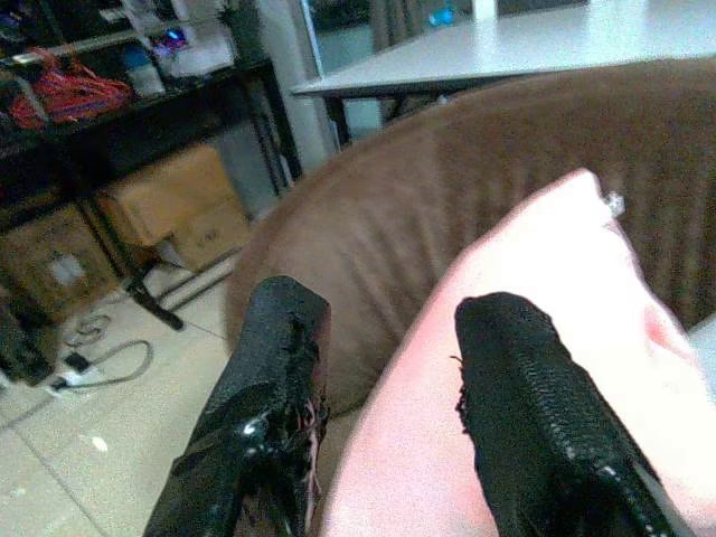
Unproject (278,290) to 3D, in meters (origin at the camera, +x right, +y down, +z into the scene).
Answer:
(-0.016, 0.005, 0.087)

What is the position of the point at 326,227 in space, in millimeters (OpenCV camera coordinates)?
(-42, -44, 565)

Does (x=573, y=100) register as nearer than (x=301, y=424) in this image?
No

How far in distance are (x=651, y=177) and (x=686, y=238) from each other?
6.9cm

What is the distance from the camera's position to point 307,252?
1.832 ft

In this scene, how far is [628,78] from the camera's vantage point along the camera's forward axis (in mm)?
486

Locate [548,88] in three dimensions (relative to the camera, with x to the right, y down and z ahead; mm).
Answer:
(221, -205, 530)

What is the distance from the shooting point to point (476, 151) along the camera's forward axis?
55.0 cm

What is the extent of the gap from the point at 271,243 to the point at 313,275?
67mm

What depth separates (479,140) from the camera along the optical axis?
0.55 metres

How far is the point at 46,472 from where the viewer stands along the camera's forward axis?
115.1cm

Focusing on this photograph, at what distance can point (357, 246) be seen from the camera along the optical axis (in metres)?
0.57

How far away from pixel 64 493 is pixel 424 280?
107.7 cm

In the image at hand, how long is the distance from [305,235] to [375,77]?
443 mm

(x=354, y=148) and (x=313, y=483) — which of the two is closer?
(x=313, y=483)

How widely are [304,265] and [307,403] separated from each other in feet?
1.62

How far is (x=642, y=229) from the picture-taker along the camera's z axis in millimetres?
456

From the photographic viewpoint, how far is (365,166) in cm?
58.1

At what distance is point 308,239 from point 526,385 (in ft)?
1.65

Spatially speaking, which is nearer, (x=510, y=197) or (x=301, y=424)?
(x=301, y=424)

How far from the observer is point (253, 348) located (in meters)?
0.07
